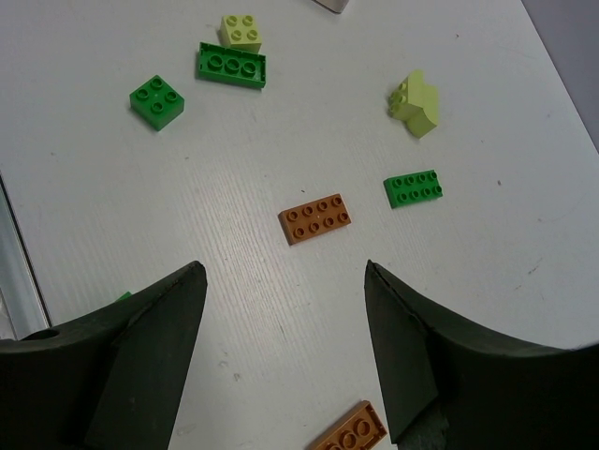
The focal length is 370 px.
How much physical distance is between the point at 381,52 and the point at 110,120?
0.308 meters

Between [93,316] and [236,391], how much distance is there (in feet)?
0.757

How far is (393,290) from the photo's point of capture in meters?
0.112

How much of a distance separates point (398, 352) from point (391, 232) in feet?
0.940

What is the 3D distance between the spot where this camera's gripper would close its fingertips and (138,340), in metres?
0.070

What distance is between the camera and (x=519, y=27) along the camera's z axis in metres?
0.536

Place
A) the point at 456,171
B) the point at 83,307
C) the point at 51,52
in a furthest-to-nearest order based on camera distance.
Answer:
the point at 456,171 > the point at 51,52 > the point at 83,307

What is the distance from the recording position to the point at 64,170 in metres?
0.288

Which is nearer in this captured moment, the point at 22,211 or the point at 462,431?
the point at 462,431

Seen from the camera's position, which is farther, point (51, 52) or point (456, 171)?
point (456, 171)

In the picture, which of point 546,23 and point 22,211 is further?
point 546,23

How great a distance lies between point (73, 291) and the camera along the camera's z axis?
27.1cm

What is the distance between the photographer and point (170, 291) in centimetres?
11.0

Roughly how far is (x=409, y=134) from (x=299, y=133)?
13.5 centimetres

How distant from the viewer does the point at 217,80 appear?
0.347 metres

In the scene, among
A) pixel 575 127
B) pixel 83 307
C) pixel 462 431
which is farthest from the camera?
pixel 575 127

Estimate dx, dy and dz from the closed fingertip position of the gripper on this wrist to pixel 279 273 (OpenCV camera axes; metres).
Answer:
(-0.012, 0.022, 0.179)

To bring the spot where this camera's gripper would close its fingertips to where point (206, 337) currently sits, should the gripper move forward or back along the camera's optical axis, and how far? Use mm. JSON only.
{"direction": "forward", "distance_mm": 146}

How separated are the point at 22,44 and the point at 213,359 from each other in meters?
0.302

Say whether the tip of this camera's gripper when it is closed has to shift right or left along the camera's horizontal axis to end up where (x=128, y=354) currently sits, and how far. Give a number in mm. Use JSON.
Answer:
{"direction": "left", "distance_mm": 33}

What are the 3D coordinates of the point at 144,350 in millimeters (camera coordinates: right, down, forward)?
(-39, 30, 92)

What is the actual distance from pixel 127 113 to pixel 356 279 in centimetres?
25.4

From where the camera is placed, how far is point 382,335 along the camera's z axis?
0.394 feet

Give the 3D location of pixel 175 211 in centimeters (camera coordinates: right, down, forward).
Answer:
(-10.5, -1.6, 31.0)

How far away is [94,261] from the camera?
28.1 cm

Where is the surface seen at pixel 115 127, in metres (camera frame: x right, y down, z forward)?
(-0.157, -0.088, 0.309)

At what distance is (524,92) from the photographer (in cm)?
50.6
